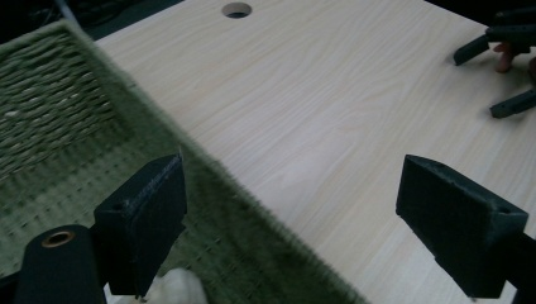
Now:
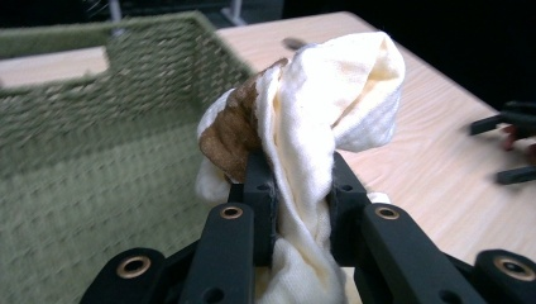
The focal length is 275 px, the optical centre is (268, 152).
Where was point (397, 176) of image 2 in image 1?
[371, 142]
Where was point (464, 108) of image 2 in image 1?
[447, 32]
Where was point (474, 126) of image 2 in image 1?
[459, 54]
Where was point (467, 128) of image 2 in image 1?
[452, 58]
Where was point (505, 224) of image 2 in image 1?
[507, 167]
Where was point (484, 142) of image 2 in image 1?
[476, 68]
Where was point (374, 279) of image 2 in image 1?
on the gripper
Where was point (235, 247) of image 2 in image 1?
on the gripper
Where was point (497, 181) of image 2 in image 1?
[493, 116]
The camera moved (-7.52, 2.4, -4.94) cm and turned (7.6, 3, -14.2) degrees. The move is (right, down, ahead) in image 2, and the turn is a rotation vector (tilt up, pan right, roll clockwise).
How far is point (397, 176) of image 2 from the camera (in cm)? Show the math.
Same point in image 1: (371, 142)
Lens distortion: small
Corrected for the turn = (371, 142) rotated by (-7.6, -3, 14.2) degrees = (351, 202)
Parallax in x = 351 - 397 = -46 px
Pixels from centre = 351 - 268 = 83 px
Depth = (focal length × move right - pixels from centre × move ahead) / parallax = (275 × (-7.52) - 83 × (-4.94)) / (-46) = (-2068 - (-410.02)) / (-46) = -1657.98 / (-46) = 36.0 cm
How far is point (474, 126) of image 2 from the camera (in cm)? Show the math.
Same point in image 1: (459, 54)
Lens distortion: small
Corrected for the turn = (459, 54) rotated by (-7.6, -3, 14.2) degrees = (447, 140)
Parallax in x = 447 - 474 = -27 px
Pixels from centre = 447 - 268 = 179 px
Depth = (focal length × move right - pixels from centre × move ahead) / parallax = (275 × (-7.52) - 179 × (-4.94)) / (-27) = (-2068 - (-884.26)) / (-27) = -1183.74 / (-27) = 43.8 cm
